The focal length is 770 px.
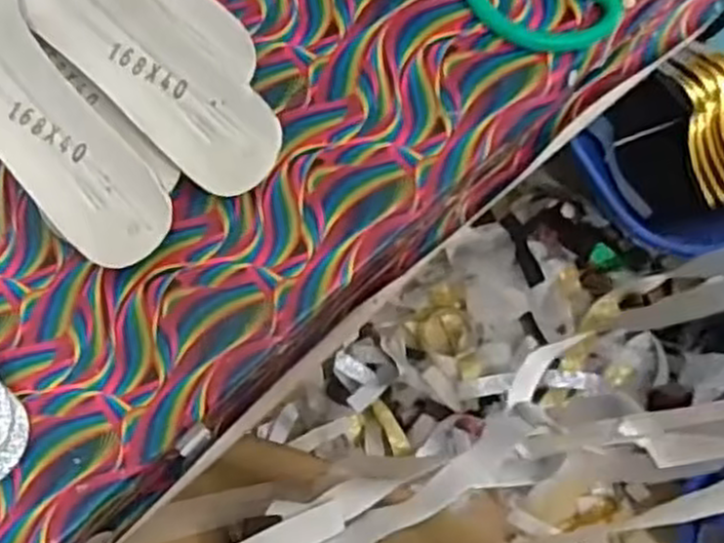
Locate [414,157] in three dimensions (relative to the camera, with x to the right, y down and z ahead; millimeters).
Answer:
(23, -60, 426)

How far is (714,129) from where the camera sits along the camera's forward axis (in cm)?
113.1

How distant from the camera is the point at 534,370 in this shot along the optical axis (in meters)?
0.79

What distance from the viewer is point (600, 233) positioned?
1.15 meters

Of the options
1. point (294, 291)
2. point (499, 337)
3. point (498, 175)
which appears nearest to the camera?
point (294, 291)

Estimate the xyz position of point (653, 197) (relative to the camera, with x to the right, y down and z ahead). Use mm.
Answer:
(393, -101, 1197)

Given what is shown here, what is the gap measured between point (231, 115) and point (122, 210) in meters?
0.07

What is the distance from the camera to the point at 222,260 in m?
0.39

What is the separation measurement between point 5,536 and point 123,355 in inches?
4.10

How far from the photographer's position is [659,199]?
1.20 metres

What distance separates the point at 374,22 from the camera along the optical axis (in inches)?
17.57

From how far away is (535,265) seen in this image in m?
1.16

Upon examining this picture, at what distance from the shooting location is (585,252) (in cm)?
115.4

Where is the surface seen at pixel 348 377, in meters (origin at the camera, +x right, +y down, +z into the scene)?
(-0.026, 0.145, 1.048)

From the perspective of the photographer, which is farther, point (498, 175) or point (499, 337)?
point (499, 337)

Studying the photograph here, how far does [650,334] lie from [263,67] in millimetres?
852

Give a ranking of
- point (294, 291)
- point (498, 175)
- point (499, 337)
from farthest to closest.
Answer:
point (499, 337) → point (498, 175) → point (294, 291)

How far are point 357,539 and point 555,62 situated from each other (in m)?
0.30

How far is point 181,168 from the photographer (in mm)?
384

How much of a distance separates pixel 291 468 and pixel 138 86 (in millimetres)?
261

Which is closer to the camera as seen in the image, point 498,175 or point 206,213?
point 206,213

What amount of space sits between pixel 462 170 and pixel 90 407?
0.23m
